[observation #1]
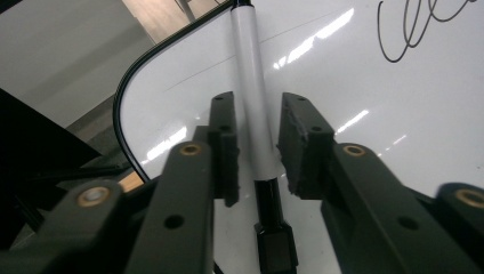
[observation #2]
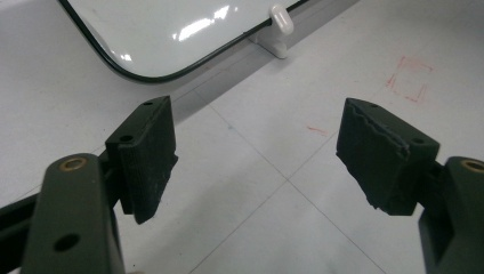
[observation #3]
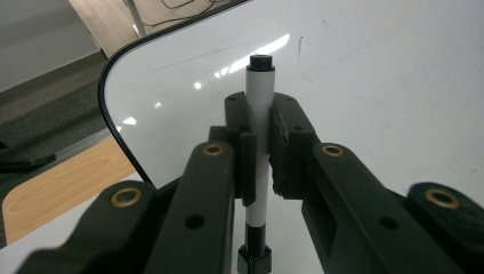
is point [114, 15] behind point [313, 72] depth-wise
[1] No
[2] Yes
[2] Yes
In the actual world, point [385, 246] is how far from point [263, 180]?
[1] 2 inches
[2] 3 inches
[2] 3 inches
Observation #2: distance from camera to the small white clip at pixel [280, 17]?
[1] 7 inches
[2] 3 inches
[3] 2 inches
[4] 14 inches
[1] 7 inches
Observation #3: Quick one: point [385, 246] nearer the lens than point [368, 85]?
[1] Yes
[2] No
[1] Yes
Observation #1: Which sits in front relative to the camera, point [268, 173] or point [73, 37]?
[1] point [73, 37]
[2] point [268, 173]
[2] point [268, 173]
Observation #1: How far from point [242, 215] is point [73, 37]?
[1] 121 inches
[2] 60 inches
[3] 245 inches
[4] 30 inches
[2] 60 inches
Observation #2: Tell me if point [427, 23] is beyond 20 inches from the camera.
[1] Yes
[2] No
[2] No
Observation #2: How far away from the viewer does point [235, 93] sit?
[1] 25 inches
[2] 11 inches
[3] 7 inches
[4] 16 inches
[3] 7 inches
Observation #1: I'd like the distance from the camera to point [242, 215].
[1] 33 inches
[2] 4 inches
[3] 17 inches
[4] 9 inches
[2] 4 inches
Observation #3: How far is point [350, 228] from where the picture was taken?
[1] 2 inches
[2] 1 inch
[1] 2 inches
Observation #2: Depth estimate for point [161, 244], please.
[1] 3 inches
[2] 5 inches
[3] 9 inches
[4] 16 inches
[2] 5 inches
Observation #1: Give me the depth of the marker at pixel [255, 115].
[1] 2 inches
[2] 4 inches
[2] 4 inches
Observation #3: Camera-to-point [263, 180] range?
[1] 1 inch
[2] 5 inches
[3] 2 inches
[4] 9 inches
[2] 5 inches
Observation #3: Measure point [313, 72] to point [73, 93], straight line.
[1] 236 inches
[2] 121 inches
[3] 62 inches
[3] 62 inches
